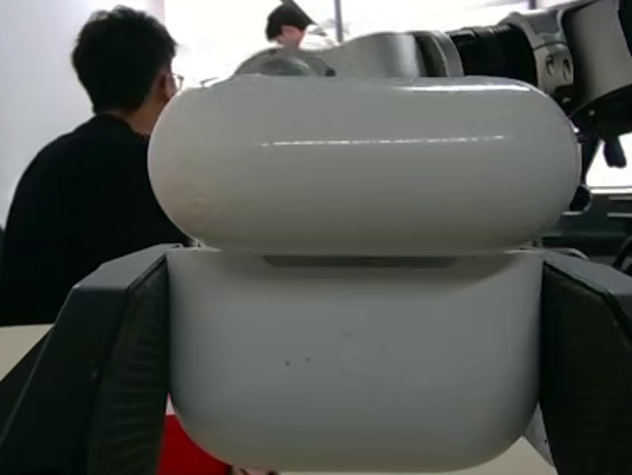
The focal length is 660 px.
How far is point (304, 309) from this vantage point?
0.086 m

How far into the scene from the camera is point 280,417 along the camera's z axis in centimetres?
8.7

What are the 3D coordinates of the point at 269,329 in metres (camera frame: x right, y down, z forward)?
(-0.006, 0.012, 0.086)

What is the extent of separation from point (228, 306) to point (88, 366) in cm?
2.4

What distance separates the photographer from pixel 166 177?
83 millimetres

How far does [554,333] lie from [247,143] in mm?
48

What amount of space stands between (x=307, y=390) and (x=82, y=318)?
30mm

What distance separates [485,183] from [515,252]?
0.048ft

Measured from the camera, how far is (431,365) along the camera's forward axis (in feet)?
0.277

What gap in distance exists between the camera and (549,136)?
81 mm

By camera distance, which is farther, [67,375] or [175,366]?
[175,366]

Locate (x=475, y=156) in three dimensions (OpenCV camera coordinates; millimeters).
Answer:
(19, -10, 78)

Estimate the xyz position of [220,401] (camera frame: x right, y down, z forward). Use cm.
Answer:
(-1.3, 2.2, 8.8)

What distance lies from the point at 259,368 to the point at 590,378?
1.60 inches

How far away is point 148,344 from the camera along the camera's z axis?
8.2cm

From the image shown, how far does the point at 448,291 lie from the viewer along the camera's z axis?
86 mm

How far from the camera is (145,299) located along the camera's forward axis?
0.270ft

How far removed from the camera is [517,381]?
86mm

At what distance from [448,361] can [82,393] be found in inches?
1.75
